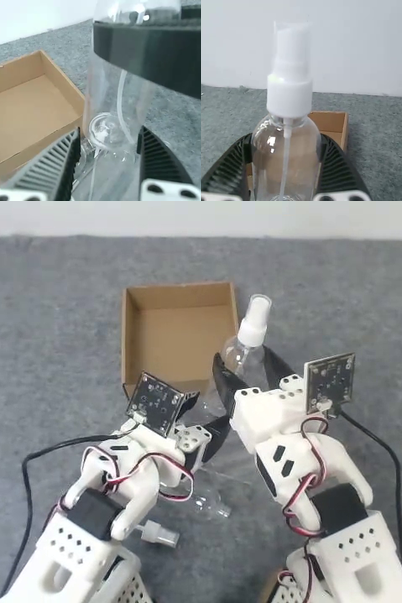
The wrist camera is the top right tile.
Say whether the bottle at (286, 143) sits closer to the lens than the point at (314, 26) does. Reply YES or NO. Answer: YES
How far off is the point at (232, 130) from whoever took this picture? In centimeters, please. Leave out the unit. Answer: 43.7
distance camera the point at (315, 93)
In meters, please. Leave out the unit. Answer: 0.511
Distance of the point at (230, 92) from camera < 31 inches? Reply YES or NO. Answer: YES
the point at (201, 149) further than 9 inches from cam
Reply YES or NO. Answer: YES
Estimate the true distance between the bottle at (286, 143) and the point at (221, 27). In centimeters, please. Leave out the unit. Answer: 50.3
